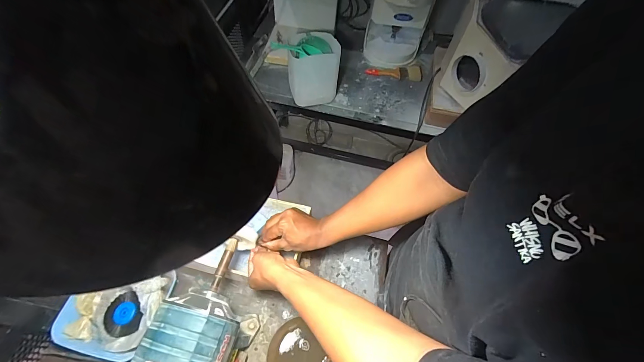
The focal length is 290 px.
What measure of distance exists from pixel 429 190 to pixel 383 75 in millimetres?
749

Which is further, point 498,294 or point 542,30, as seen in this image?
point 542,30

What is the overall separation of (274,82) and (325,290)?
777 mm

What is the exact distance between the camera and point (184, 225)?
0.111m

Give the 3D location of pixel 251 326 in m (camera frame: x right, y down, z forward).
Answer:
(-0.141, 0.293, 0.574)

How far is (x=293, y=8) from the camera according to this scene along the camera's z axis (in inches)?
40.45

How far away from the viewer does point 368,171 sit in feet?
5.520

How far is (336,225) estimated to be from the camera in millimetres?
516

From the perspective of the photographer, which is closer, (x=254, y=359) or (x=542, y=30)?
(x=254, y=359)

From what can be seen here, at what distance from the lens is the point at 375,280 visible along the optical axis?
65.7cm

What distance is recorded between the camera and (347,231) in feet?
1.668

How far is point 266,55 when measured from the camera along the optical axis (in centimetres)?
102.6

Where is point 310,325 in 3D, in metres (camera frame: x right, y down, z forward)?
(-0.015, 0.198, 0.392)

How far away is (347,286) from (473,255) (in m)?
0.381

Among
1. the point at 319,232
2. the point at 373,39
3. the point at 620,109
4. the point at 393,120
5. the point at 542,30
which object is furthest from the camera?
the point at 373,39

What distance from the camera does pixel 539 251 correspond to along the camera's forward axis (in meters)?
0.253

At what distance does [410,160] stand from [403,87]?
67.9 centimetres

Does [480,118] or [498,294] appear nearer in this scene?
[498,294]

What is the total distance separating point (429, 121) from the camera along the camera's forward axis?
0.913 meters

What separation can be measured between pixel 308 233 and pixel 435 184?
9.69 inches

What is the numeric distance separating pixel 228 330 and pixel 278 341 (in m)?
0.114

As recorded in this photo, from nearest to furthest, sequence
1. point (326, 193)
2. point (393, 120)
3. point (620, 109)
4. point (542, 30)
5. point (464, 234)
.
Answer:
point (620, 109) < point (464, 234) < point (542, 30) < point (393, 120) < point (326, 193)

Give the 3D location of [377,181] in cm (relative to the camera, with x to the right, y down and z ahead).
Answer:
(9.2, 0.1, 47.2)
